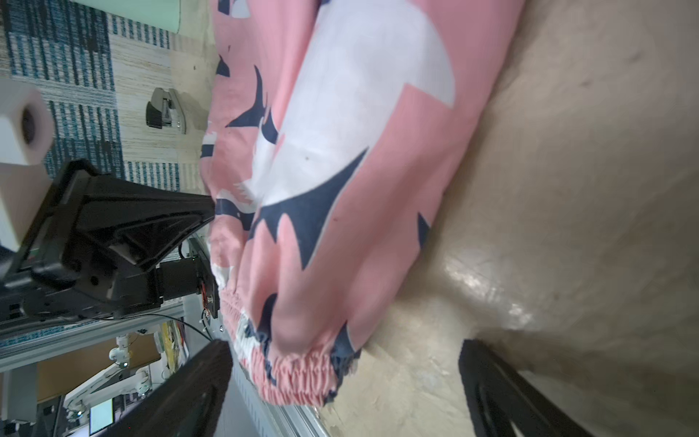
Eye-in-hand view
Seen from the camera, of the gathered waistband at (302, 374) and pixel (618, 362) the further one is the gathered waistband at (302, 374).
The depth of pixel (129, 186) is 0.178 m.
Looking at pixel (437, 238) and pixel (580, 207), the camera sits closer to pixel (580, 207).
